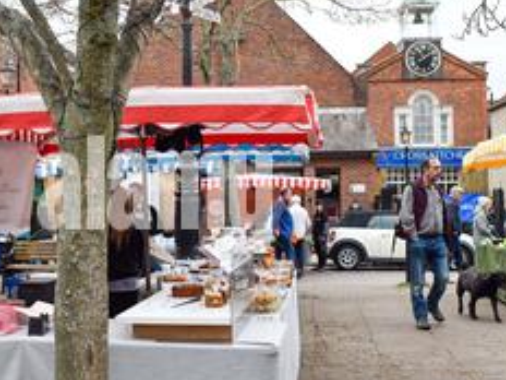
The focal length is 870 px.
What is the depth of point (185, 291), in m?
5.91
